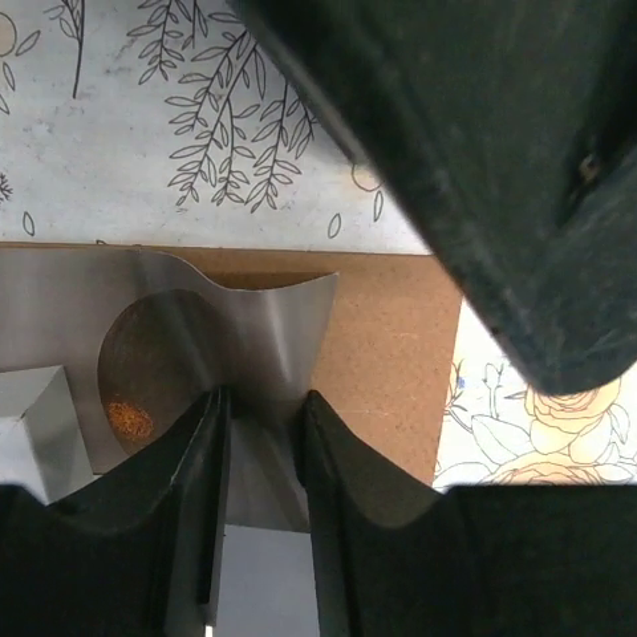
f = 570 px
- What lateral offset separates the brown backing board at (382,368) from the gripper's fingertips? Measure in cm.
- right by 3.2 centimetres
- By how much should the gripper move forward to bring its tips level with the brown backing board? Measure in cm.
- 0.6 centimetres
